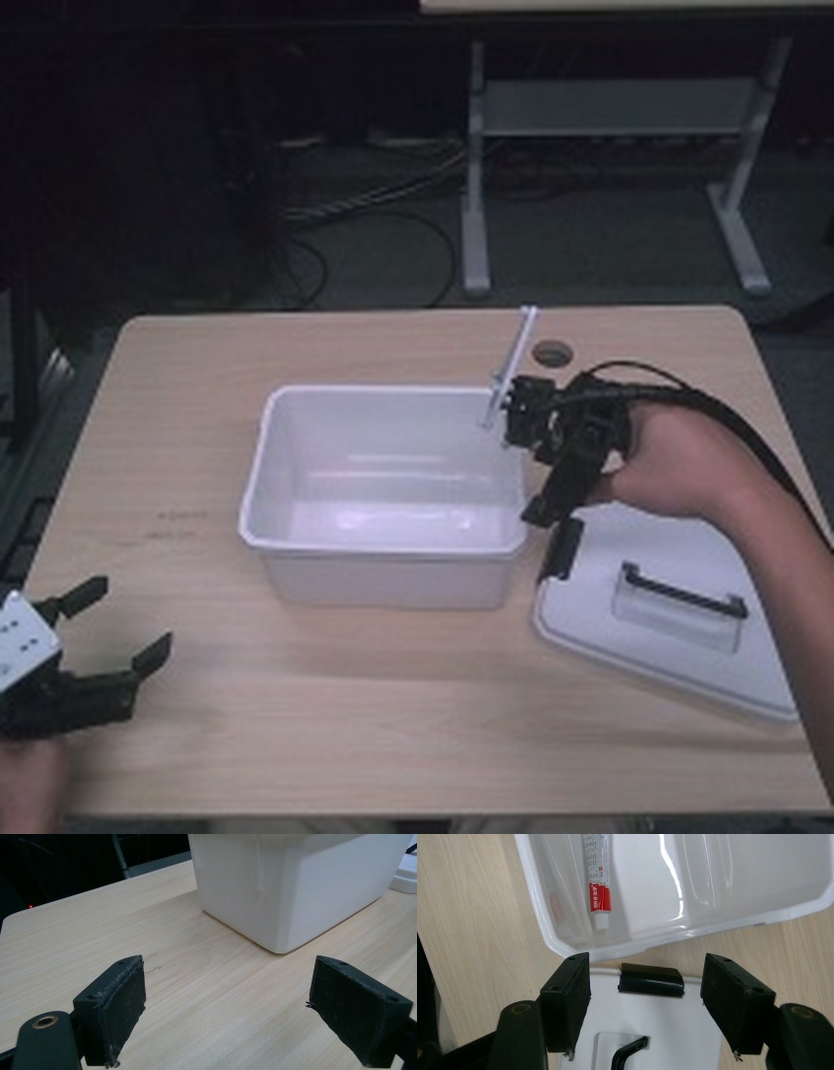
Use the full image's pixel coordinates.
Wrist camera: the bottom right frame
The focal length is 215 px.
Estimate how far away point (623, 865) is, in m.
0.239
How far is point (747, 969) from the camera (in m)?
0.261
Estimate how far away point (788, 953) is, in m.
0.264
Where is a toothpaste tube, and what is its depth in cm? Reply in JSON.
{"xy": [597, 880], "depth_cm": 22.0}
